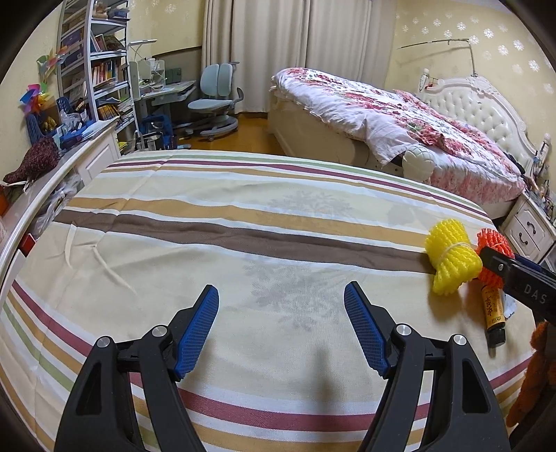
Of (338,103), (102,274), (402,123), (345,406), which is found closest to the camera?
(345,406)

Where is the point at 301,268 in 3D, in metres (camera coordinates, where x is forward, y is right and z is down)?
(0.174, 0.017, 0.029)

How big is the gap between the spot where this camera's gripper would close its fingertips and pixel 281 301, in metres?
0.026

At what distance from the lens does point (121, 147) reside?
1117mm

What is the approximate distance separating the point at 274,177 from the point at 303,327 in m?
0.193

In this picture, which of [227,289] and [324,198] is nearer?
[227,289]

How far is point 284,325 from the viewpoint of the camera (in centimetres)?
13.9

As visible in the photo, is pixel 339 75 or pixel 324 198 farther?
pixel 339 75

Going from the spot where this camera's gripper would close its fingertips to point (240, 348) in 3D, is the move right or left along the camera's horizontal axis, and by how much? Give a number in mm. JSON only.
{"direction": "left", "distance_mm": 26}

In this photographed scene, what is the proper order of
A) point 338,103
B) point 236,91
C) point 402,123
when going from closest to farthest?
point 402,123 < point 338,103 < point 236,91

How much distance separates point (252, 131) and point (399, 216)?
218.6cm

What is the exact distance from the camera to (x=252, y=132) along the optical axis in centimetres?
205.3

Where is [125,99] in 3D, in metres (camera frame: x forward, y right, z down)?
(1.028, -1.160, -1.006)

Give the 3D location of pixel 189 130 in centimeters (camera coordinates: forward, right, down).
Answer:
(190.6, -95.6, -108.6)

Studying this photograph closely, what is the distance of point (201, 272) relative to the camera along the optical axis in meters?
0.163

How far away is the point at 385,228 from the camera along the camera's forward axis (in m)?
0.215

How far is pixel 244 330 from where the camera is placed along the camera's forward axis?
0.440 ft

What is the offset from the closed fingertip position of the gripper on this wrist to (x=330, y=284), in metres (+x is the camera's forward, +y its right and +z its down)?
(0.034, 0.040, 0.006)

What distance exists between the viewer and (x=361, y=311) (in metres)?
0.091

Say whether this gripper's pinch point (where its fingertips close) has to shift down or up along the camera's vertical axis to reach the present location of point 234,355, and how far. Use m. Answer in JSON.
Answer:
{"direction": "down", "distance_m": 0.044}

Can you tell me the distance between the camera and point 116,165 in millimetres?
297

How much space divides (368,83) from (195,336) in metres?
3.342

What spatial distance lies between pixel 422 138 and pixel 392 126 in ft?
0.383

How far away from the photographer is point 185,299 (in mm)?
144

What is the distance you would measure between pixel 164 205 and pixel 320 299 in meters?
0.194

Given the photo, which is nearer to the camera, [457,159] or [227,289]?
[227,289]

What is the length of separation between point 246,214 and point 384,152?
486mm
